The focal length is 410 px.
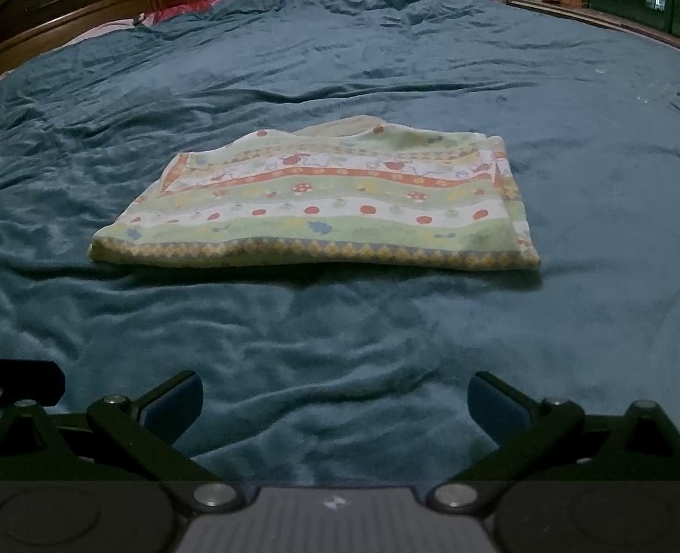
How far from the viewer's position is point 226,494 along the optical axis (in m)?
0.055

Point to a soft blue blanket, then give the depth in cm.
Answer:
[335, 58], 69.0 cm

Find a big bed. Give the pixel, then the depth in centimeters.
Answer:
(610, 169), 32.2 centimeters

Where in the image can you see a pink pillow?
(181, 10)

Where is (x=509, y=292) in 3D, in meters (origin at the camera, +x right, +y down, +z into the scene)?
(0.099, 0.009, 0.224)

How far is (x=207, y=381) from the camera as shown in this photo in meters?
0.204

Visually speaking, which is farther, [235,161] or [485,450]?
[235,161]

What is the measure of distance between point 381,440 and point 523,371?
3.10 inches

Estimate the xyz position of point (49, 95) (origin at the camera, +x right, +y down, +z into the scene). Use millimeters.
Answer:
(-929, -583, 974)

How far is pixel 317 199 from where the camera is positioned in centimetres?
26.3

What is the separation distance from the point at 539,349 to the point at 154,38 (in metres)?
1.616

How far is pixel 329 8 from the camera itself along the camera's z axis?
4.341 feet

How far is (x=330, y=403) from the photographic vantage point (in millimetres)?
189

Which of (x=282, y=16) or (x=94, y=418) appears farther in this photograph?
(x=282, y=16)

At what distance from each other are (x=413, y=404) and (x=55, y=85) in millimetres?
1498

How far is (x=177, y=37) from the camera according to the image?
4.066 feet

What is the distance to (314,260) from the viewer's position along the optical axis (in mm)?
240

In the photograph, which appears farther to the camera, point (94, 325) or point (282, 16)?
point (282, 16)

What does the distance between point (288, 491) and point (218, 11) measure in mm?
1836

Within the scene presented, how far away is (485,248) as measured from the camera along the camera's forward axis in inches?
8.74
